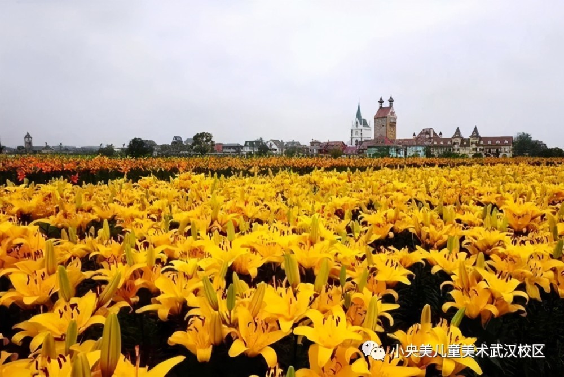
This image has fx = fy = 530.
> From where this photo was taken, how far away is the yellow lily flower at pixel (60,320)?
101.8 cm
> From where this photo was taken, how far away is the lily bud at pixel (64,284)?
102.1 cm
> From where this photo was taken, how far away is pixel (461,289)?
102.6 cm
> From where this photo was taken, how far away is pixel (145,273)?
102.6 cm
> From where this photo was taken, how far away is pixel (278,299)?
102.0 cm
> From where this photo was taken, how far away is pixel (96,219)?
106.6 cm
